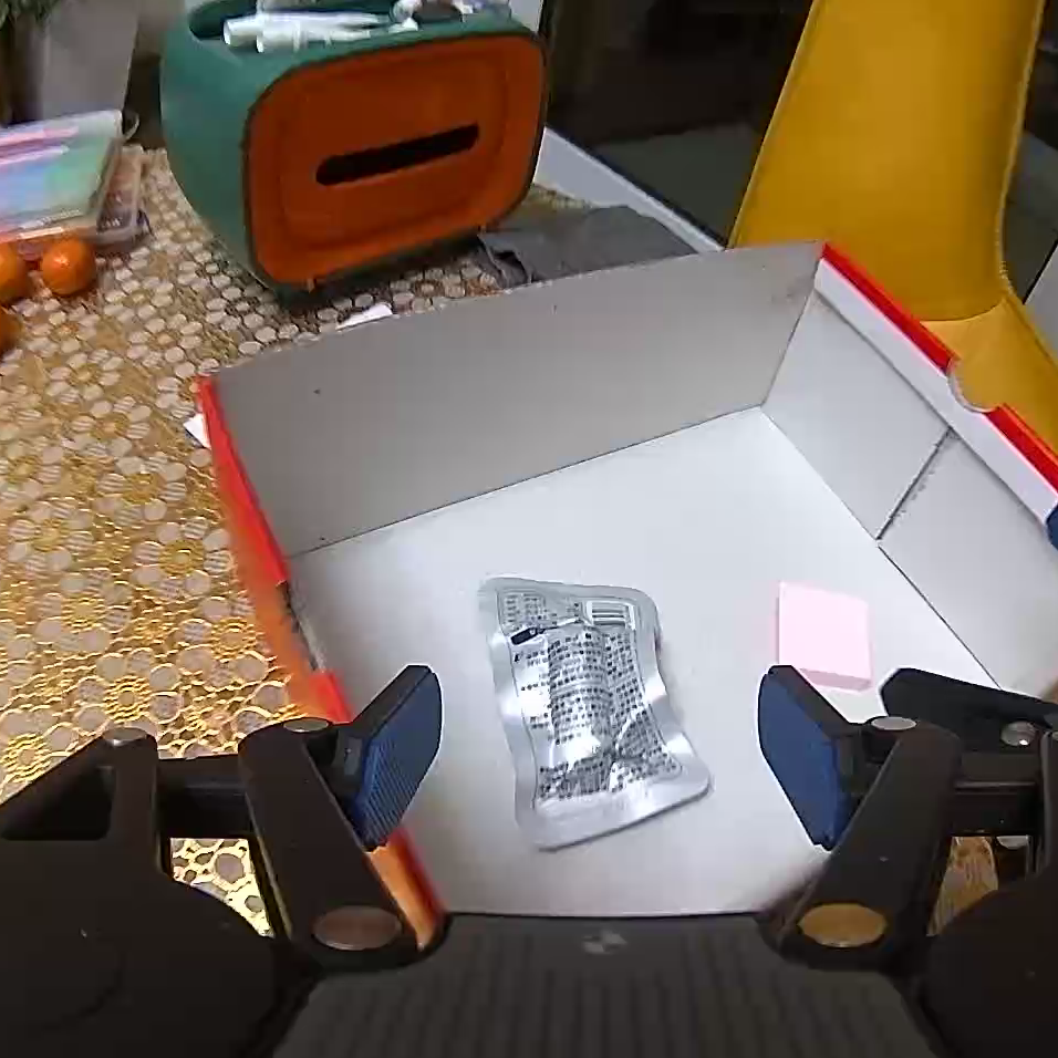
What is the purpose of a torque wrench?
A torque wrench is used to tighten a fastener to a specified torque.

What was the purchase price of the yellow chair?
The photo cannot show that.

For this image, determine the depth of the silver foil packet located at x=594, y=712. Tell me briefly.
Maybe 29.0cm.

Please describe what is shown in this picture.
A gripper with blue pads is positioned over an open box holding a silver packet and a pink square item, on a table with a patterned gold covering, with a green and orange container and a yellow chair behind it.

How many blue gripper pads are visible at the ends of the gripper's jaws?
Two pads.

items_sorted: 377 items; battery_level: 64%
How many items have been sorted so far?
A total of 377 items have been sorted.

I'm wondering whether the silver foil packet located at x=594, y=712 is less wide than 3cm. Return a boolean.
False

